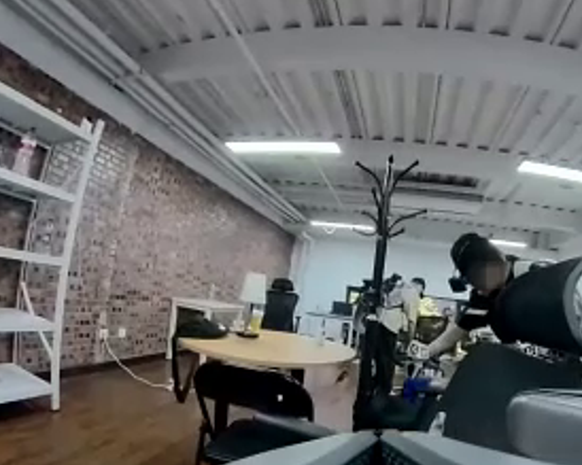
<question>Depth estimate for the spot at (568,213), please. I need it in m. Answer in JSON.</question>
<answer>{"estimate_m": 3.95}</answer>
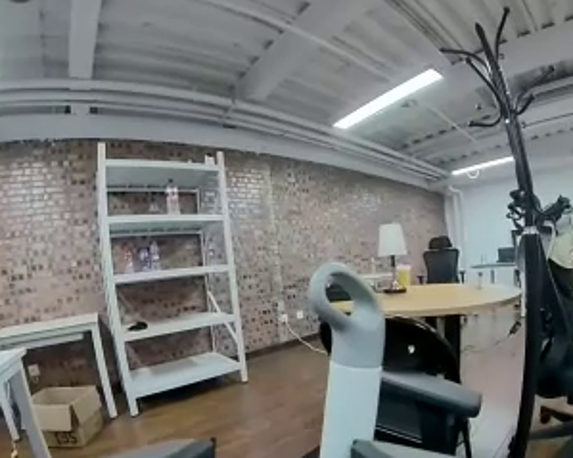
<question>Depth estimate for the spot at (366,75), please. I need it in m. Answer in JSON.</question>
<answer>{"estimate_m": 3.06}</answer>
